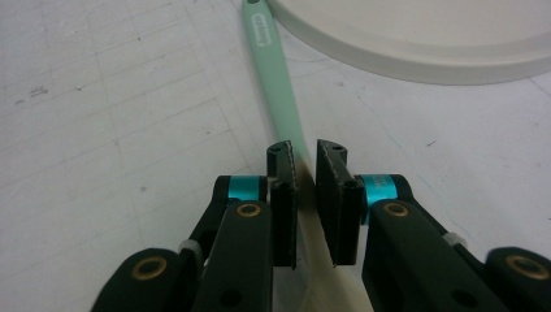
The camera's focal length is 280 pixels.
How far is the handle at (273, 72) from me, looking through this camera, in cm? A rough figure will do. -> 13 centimeters
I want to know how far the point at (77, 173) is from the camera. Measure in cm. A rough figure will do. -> 12 centimeters
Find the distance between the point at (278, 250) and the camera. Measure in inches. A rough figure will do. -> 3 inches
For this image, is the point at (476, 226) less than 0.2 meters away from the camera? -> yes
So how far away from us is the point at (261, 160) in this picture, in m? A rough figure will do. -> 0.12 meters
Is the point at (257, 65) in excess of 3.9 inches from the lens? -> yes
